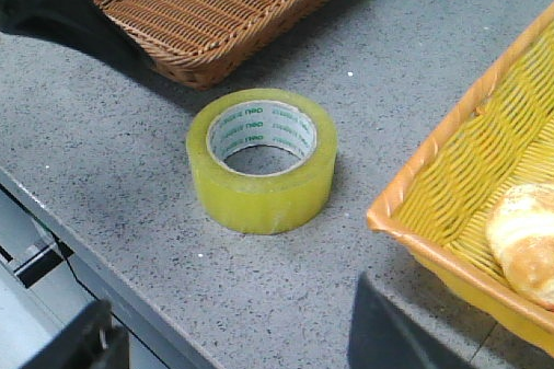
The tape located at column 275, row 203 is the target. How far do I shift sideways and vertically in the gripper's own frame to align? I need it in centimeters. Right: 3.0 centimeters, down: 6.8 centimeters.
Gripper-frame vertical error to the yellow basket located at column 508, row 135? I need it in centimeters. Down: 3.5 centimeters.
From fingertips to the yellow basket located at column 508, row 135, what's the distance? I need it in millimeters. Around 367 millimeters.
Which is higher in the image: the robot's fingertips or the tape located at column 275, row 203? The tape located at column 275, row 203.
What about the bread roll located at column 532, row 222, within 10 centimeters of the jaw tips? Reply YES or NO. NO.
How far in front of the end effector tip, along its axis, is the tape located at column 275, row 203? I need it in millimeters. Around 243 millimeters.
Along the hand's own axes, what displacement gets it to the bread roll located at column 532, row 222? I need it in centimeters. Right: 17.5 centimeters, down: 5.9 centimeters, forward: 19.3 centimeters.
